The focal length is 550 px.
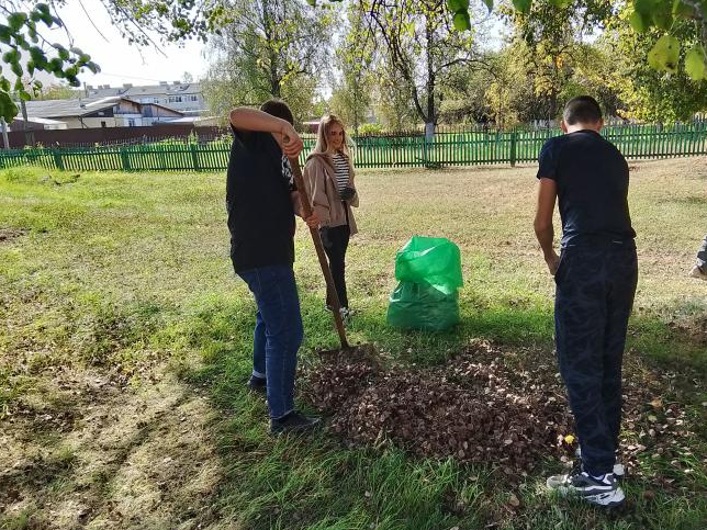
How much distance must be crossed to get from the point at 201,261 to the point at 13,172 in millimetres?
13741

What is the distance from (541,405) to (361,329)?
71.8 inches

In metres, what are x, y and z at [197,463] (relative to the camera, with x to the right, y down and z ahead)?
(-0.86, 1.09, 3.00)

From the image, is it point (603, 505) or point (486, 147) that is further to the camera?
point (486, 147)

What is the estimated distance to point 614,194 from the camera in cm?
228

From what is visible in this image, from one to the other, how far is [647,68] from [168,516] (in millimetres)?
11466

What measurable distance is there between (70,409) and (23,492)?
0.89m

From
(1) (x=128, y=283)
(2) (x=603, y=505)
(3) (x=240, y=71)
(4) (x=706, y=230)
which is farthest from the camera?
(3) (x=240, y=71)

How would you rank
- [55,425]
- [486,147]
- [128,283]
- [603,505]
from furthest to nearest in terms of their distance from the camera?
[486,147]
[128,283]
[55,425]
[603,505]

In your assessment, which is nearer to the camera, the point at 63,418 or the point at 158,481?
the point at 158,481

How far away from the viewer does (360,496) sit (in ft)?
8.62

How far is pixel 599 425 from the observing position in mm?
2424

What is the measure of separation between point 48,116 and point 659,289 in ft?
229

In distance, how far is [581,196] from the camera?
2283 mm

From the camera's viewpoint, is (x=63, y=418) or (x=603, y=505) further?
(x=63, y=418)

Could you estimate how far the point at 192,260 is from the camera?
25.0ft

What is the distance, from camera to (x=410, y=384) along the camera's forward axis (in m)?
3.47

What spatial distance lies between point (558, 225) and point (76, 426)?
309 inches

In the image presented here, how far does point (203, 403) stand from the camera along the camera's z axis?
3664 millimetres

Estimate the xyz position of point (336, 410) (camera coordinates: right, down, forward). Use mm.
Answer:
(-104, 902, 3372)

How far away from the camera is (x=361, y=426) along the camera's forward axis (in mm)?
3100

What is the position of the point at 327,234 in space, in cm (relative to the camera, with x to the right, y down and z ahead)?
(-23, -27, 488)

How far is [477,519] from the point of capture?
7.98 ft
